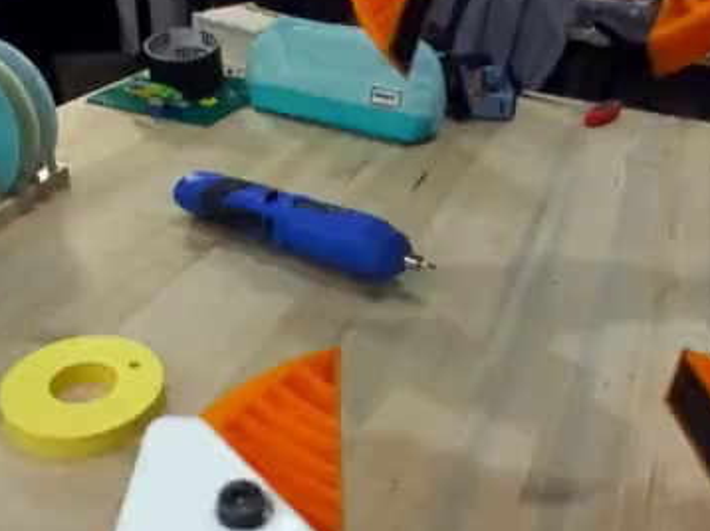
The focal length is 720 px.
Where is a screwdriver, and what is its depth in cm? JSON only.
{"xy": [292, 212], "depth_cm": 53.5}
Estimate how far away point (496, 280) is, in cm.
54.6
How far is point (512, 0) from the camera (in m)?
1.727
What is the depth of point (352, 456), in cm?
38.9
